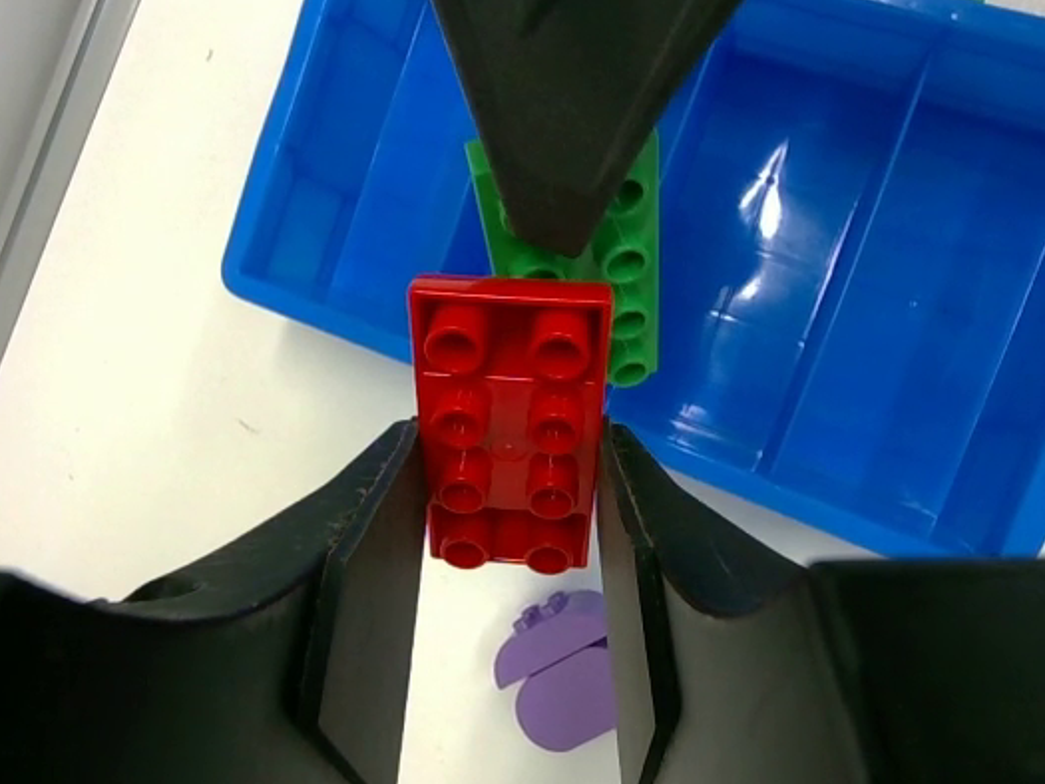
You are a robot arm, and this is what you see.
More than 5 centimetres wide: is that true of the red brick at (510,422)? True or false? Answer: false
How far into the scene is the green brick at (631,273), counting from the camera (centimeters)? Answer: 13.6 centimetres
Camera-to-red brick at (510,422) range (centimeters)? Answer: 13.3 centimetres
